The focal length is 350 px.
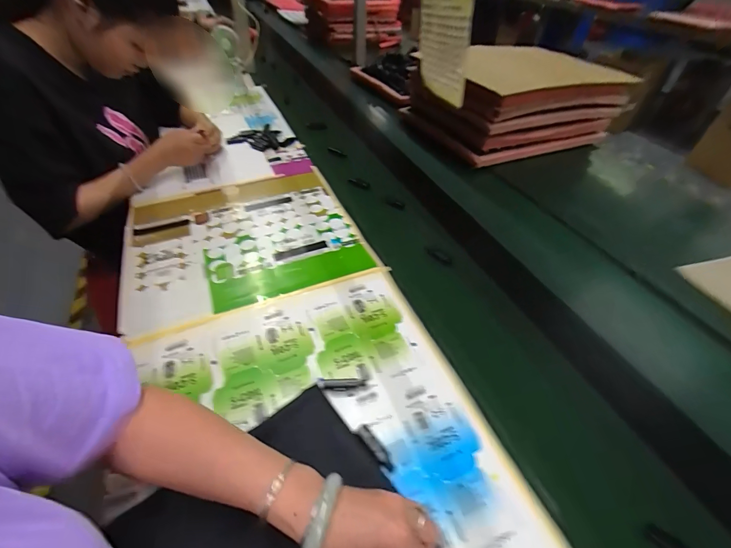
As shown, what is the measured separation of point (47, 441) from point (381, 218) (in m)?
0.613

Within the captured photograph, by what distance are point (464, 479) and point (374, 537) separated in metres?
0.139

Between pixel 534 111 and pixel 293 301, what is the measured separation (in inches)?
28.76

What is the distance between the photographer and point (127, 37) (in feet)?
1.989

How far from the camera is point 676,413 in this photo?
46.5 cm

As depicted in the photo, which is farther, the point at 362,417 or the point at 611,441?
the point at 611,441

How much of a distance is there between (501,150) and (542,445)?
0.657 metres

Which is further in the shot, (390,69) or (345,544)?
(390,69)

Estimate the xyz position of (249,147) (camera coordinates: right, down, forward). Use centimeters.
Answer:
(-29.5, -32.0, 88.5)

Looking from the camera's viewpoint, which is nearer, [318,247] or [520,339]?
[520,339]

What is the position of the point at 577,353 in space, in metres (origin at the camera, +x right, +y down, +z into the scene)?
(0.335, 0.127, 0.552)

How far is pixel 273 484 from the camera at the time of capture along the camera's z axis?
296 millimetres

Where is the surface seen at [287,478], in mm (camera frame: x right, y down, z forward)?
(-68, 179, 304)

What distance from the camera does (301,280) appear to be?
22.43 inches

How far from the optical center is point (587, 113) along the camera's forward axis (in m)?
0.915

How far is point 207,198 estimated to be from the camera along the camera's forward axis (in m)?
0.735

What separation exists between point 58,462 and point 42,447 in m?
0.025

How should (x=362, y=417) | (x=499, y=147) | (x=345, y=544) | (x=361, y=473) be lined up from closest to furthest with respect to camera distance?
(x=345, y=544), (x=361, y=473), (x=362, y=417), (x=499, y=147)

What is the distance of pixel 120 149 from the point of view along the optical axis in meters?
0.746

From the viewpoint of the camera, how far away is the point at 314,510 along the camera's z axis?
0.288 m

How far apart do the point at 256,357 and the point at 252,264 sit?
0.184 metres

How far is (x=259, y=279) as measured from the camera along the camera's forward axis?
1.884ft

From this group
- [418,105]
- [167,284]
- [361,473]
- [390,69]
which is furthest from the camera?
[390,69]
